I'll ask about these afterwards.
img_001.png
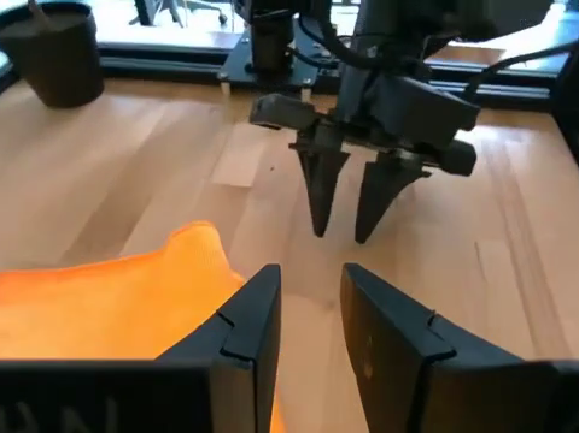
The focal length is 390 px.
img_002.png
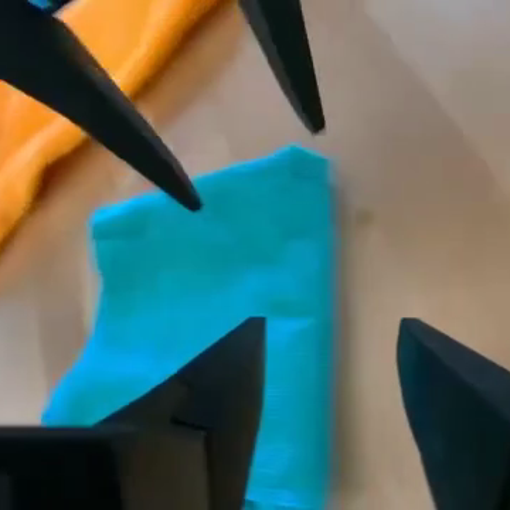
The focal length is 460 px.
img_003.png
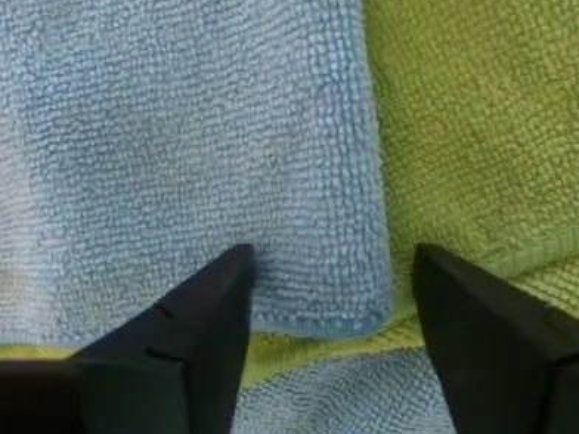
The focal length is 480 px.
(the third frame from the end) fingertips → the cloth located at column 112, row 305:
242 millimeters.
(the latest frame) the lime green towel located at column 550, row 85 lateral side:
Right.
